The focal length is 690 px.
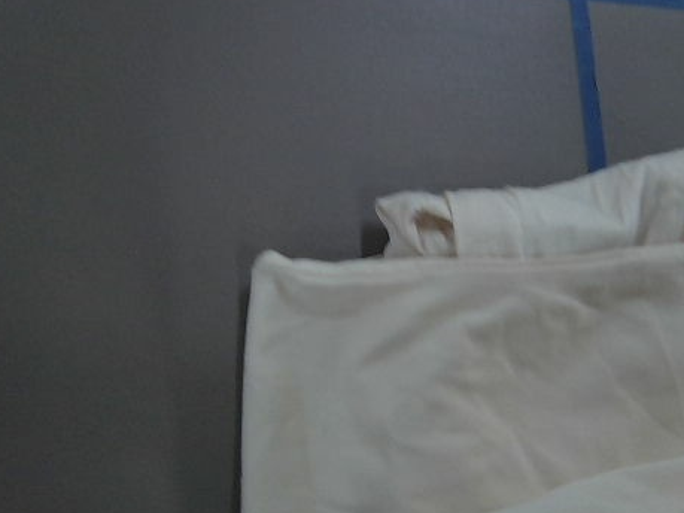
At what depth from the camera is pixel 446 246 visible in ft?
0.952

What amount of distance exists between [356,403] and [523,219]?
0.106m

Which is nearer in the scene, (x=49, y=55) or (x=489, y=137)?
(x=49, y=55)

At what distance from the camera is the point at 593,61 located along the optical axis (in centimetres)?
33.0

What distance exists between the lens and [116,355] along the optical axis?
0.879 ft

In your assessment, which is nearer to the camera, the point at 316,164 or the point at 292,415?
the point at 292,415

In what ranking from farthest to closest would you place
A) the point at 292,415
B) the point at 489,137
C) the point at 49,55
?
the point at 489,137, the point at 49,55, the point at 292,415

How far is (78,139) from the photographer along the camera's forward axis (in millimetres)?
282

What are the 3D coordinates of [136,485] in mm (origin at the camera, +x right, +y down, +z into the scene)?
(-75, 84, 260)

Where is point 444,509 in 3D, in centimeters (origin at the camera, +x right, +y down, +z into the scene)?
(4.0, 9.7, 26.5)

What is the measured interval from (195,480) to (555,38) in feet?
0.836

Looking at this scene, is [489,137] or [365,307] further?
[489,137]

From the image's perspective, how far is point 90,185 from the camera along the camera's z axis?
0.279 meters

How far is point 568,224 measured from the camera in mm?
298

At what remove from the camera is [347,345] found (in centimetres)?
27.4

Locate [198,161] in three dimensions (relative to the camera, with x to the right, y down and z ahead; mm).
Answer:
(-58, -39, 288)

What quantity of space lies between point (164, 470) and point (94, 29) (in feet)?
0.589

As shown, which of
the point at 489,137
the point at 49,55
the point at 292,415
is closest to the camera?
the point at 292,415

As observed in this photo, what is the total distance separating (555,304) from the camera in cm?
29.1

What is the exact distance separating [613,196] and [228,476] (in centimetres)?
20.2

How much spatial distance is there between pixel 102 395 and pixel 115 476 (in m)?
0.030

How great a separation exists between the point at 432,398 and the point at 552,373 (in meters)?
0.054

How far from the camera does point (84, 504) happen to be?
0.841ft
